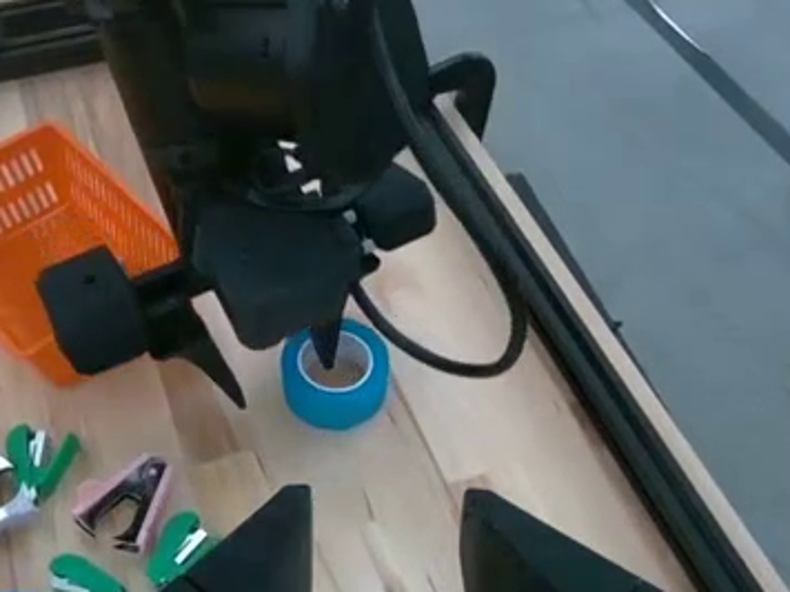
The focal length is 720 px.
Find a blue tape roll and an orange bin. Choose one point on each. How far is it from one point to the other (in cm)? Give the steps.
Blue tape roll: pixel (331, 409), depth ≈ 39.5 cm
Orange bin: pixel (32, 202), depth ≈ 47.7 cm
Offset in the image plane ≈ 24.0 cm
Depth offset = 47.7 - 39.5 = 8.2 cm
Total distance = √(offset in the image plane² + depth offset²) = √(24.0² + 8.2²) = 25.4 cm
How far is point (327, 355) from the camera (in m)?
0.398
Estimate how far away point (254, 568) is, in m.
0.077
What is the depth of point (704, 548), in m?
0.364
